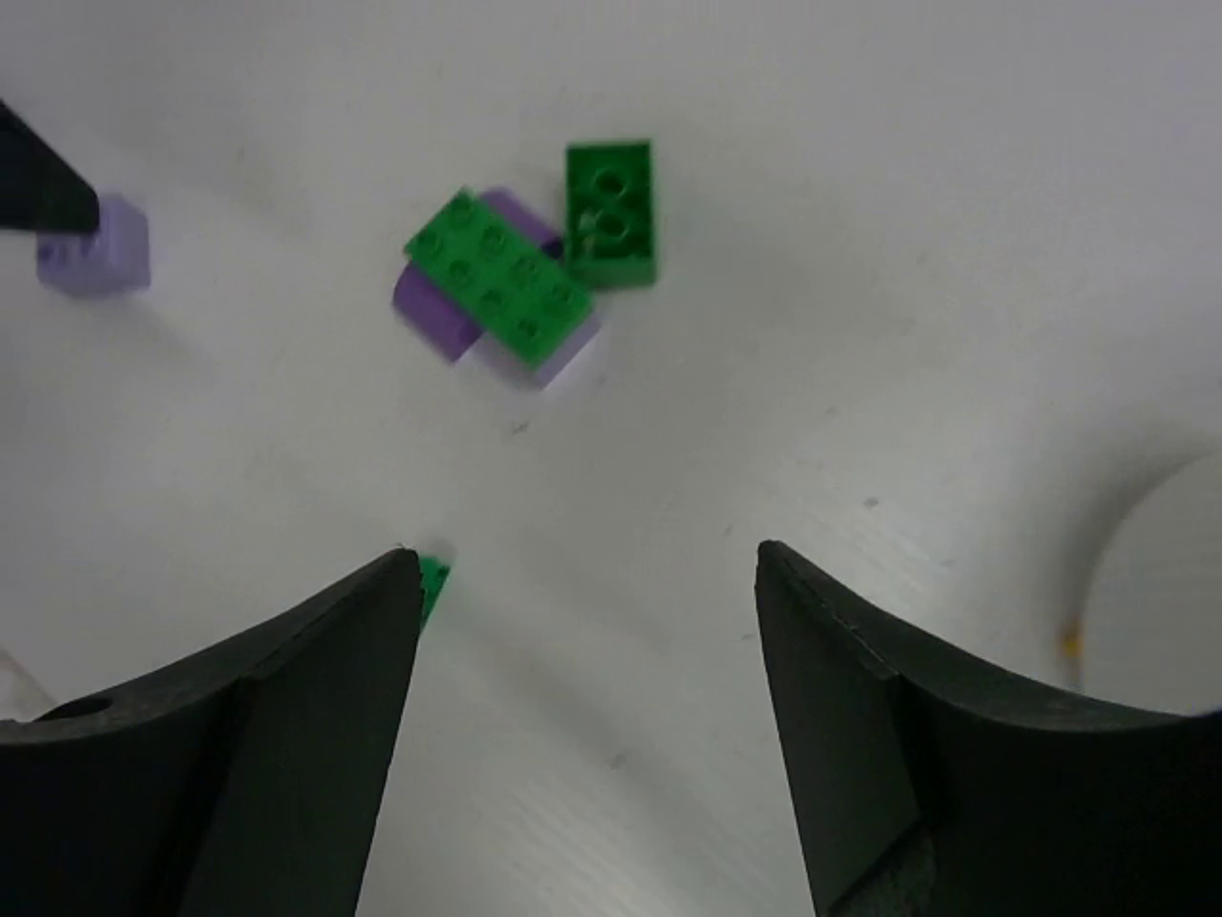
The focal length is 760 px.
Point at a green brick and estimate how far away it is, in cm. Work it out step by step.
Position in the image: (493, 272)
Edges: (468, 314), (530, 243)
Size in pixels = √((530 − 468)² + (314 − 243)²) = 94 px
Real size ≈ 3.2 cm
Depth = focal length × real size / size in pixels = 760 × 3.2 / 94 = 25.9 cm
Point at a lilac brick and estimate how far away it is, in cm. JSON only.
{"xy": [96, 266], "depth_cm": 27.7}
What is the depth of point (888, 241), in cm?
27.7
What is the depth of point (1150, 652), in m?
0.227
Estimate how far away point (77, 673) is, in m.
0.267
